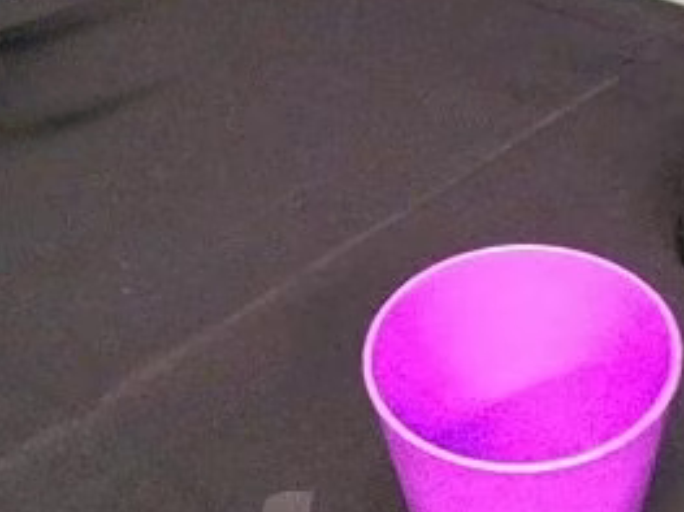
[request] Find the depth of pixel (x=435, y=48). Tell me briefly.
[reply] Roughly 0.481 m.
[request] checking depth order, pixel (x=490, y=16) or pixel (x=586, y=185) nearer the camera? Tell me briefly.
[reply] Pretty sure it's pixel (x=586, y=185).
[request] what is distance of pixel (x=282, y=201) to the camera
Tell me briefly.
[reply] Around 0.397 m.
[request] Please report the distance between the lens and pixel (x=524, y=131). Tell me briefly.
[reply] Roughly 0.416 m.
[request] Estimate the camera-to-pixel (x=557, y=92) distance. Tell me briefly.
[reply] Looks like 0.435 m.
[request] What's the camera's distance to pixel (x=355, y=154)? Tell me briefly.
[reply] 0.417 m.
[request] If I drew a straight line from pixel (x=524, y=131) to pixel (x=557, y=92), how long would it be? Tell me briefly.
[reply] Best guess: 0.033 m.
